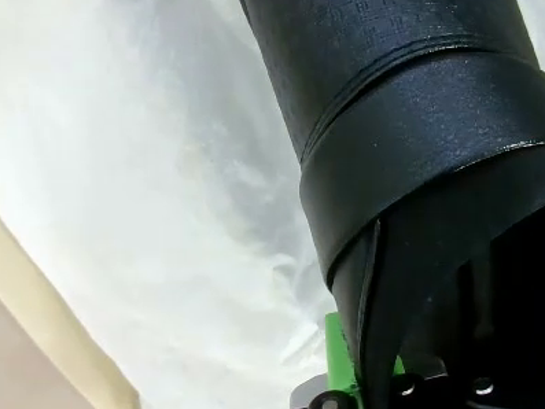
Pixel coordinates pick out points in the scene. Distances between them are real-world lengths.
pixel (x=397, y=239) distance from pixel (x=117, y=131)	180 mm.
pixel (x=529, y=170) distance from viewpoint	82 mm.
pixel (x=217, y=334) distance from viewpoint	280 mm.
range to pixel (x=332, y=216)	100 mm.
real distance pixel (x=332, y=216) to pixel (x=217, y=334)	199 mm.
lens-to-pixel (x=472, y=282) distance	124 mm.
